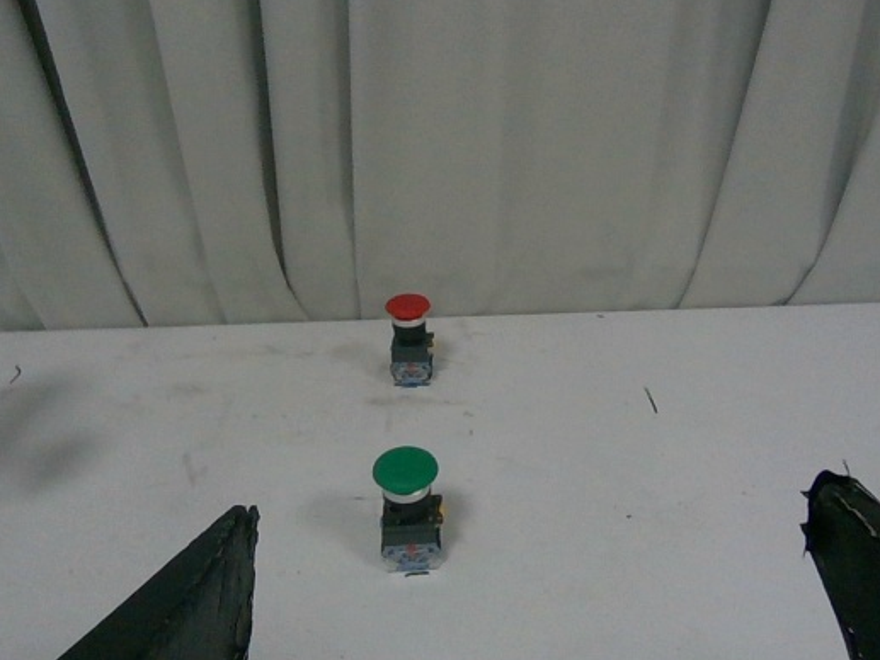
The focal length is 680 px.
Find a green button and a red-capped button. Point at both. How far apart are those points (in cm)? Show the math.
Green button: pixel (405, 468), depth ≈ 39.2 cm
Red-capped button: pixel (405, 307), depth ≈ 57.5 cm
Gap across the image ≈ 10.8 cm
Depth gap = 57.5 − 39.2 = 18.3 cm
Total distance = √(gap across the image² + depth gap²) = √(10.8² + 18.3²) = 21.2 cm
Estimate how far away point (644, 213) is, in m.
0.63
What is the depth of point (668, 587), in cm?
40.6
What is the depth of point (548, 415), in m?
0.56
